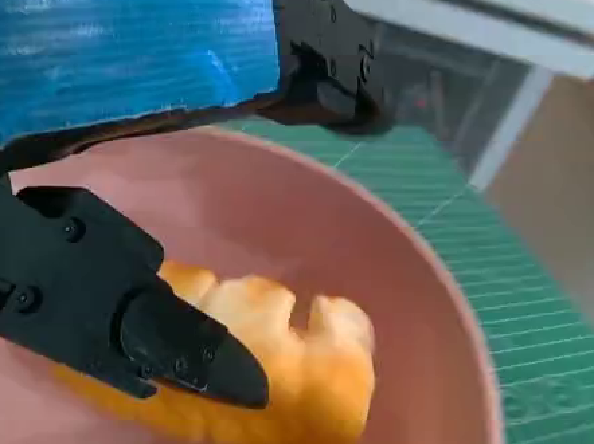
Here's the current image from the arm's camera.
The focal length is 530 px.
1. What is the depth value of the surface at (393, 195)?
around 40.2 centimeters
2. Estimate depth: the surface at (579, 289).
around 163.4 centimeters
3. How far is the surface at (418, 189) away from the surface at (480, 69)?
around 103.5 centimeters
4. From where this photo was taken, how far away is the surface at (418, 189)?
around 41.7 centimeters
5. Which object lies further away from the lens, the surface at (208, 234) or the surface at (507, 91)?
the surface at (507, 91)
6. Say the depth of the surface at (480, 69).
around 131.4 centimeters
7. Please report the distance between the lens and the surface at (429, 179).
around 43.4 centimeters
